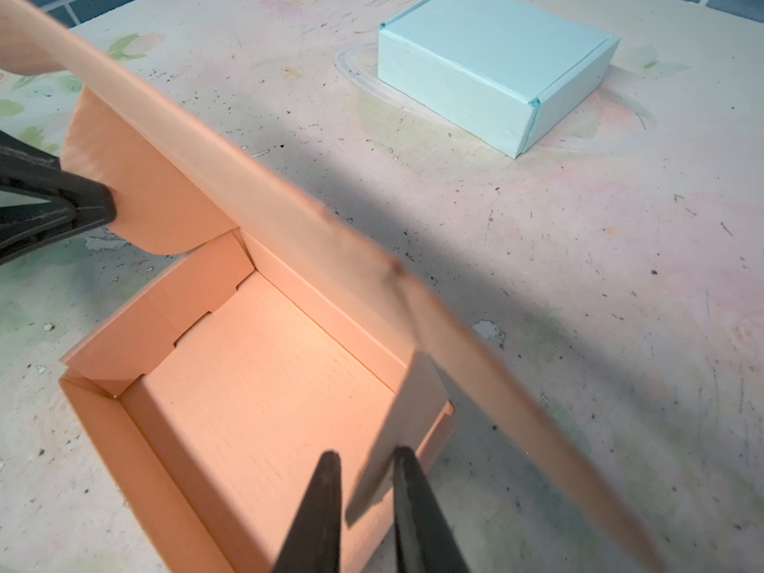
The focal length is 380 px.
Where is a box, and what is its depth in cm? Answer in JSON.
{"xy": [493, 61], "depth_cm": 28.0}
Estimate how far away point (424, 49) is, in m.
0.297
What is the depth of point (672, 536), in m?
0.160
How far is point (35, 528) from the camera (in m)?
0.181
